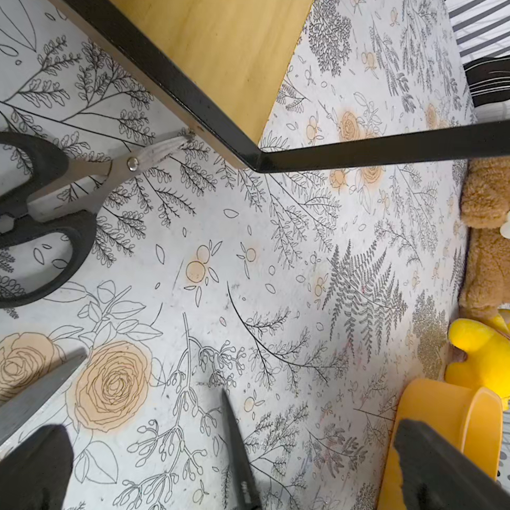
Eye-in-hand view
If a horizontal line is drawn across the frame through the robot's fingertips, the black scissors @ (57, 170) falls above it.
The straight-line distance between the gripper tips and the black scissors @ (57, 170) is 0.108 metres.
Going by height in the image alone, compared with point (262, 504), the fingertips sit higher.
